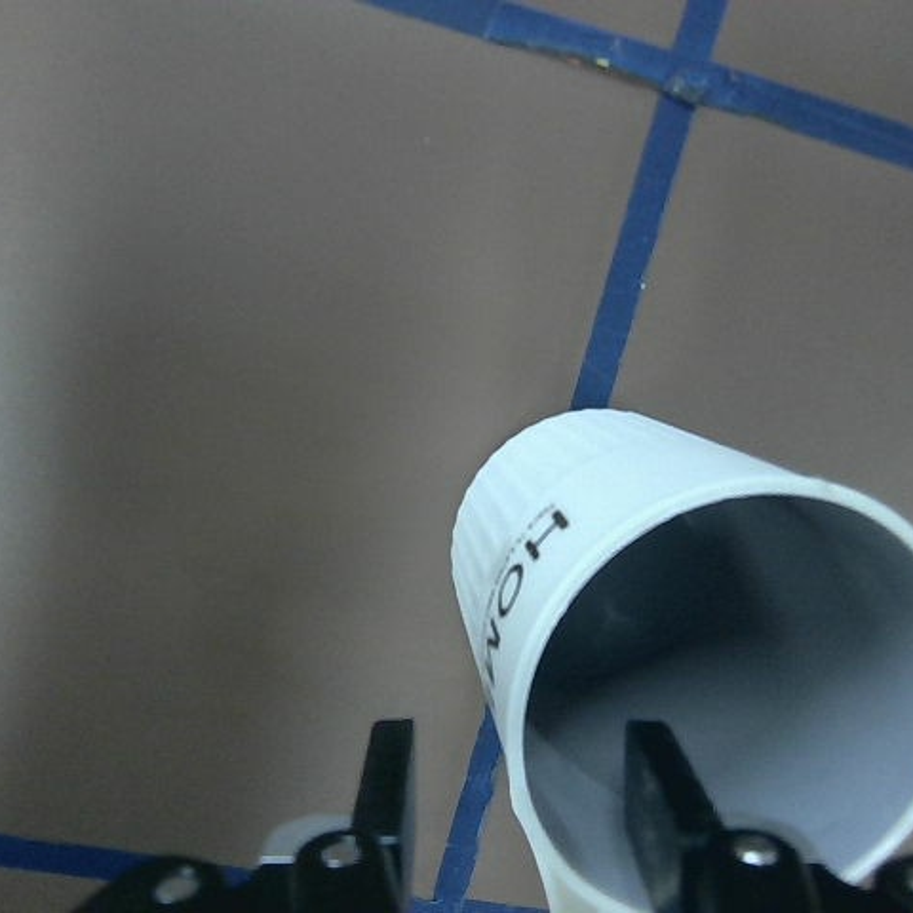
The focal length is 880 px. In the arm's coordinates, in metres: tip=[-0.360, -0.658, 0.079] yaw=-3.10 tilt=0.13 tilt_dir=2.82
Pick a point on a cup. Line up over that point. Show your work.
Cup: at (666, 598)
Where the gripper would land: (518, 776)
Error right in the picture ≈ 0.057 m
Error up in the picture ≈ 0.005 m
Picture right, in the arm's axes = (cos(yaw), sin(yaw)) = (cos(-3.10), sin(-3.10)) = (-0.999, -0.042)
Picture up, in the arm's axes = (-sin(yaw), cos(yaw)) = (0.042, -0.999)
Move = error right × picture right + error up × picture up = 0.057 × (-0.999, -0.042) + 0.005 × (0.042, -0.999) = (-0.057, -0.007) m
Target = tip + move = (-0.360, -0.658) + (-0.057, -0.007) = (-0.417, -0.665) m
Distance to move = √((-0.057)² + (-0.007)²) = 0.057 m
Already lined up (within 0.02 m)? 0.057 ≥ 0.02, so no
